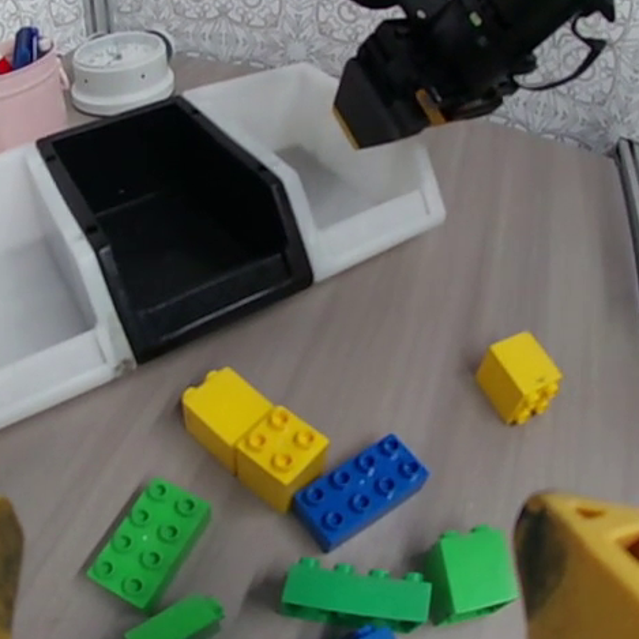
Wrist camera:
Laterally, the blue brick at pixel (383, 476) lies away from the gripper tips by 6.0 cm right.
I need to move sideways to line up with the small green brick at pixel (190, 620), and the move is 3.1 cm left.
For the fingers to point right at the small green brick at pixel (190, 620), the wrist-cam view says move down.
Laterally, the yellow brick at pixel (281, 453) lies away from the gripper tips by 0.9 cm right.
Measured from the camera, the small green brick at pixel (190, 620) is 20.0 cm away.
The fingertips would draw even with the yellow brick at pixel (281, 453) after a forward move of 12.5 cm.
